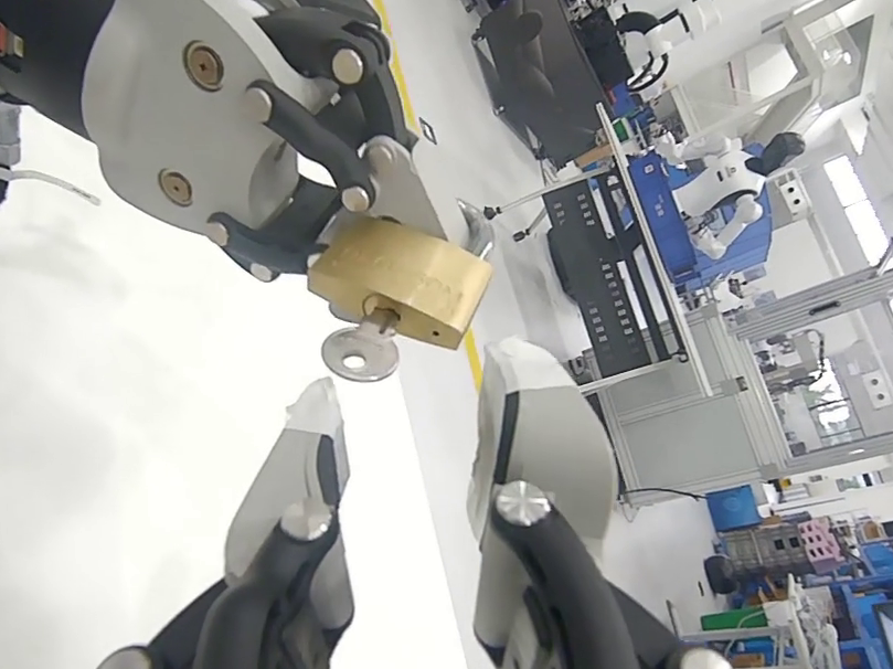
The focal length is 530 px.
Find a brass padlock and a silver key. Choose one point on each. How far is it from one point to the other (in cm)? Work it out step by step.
Brass padlock: pixel (403, 285), depth ~ 15.1 cm
Silver key: pixel (357, 354), depth ~ 15.7 cm
Difference across the image ~ 2.4 cm
Depth difference = 15.7 - 15.1 = 0.6 cm
Straight-line distance = sqrt(difference across the image**2 + depth difference**2) = sqrt(2.4**2 + 0.6**2) = 2.5 cm
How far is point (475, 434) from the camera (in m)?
2.053
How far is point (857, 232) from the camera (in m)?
5.503
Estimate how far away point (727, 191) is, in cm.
291.6
